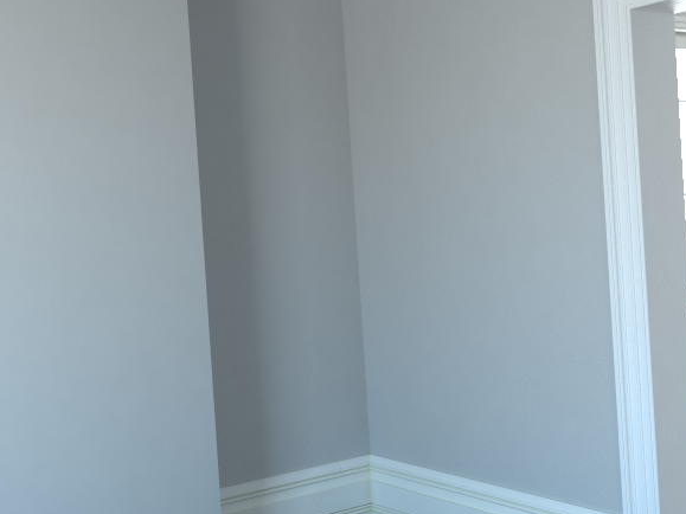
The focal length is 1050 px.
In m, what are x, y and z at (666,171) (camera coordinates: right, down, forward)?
(1.09, -0.29, 3.50)

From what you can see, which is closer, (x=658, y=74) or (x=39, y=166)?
(x=658, y=74)

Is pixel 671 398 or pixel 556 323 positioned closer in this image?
pixel 671 398

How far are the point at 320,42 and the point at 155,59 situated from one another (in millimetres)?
984

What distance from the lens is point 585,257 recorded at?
12.0 ft

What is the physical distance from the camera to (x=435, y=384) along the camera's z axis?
441cm

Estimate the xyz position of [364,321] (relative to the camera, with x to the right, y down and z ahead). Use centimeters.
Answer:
(10, 29, 481)

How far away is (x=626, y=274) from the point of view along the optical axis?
3.49m

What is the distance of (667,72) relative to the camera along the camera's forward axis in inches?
138

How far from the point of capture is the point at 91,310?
12.5 ft

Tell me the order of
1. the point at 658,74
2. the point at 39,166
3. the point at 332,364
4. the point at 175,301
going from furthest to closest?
the point at 332,364, the point at 175,301, the point at 39,166, the point at 658,74

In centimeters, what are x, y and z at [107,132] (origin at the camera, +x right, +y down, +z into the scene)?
(-86, -46, 385)

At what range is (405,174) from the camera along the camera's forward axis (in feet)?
14.7

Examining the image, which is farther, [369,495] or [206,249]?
[369,495]

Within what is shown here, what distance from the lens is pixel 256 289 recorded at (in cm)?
451

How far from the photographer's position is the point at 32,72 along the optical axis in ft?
12.1

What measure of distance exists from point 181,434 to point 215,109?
1348 millimetres

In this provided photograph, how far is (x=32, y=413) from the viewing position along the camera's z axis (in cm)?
369

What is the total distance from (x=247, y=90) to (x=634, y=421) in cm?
212

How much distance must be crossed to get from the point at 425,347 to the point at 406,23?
1.37m

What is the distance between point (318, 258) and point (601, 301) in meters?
1.48

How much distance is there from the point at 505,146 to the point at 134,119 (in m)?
1.39

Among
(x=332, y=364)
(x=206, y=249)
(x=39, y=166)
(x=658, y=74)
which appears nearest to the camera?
(x=658, y=74)
